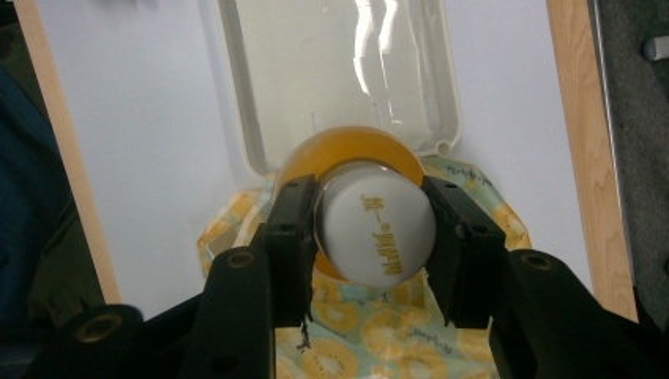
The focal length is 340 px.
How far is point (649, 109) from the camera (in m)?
1.103
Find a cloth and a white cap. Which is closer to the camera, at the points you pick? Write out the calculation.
Cloth: pixel (379, 335), depth ≈ 28.7 cm
White cap: pixel (374, 217), depth ≈ 8.9 cm
Depths: 8.9 < 28.7
Closer: white cap
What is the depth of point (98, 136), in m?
0.311
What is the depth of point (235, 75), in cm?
32.0
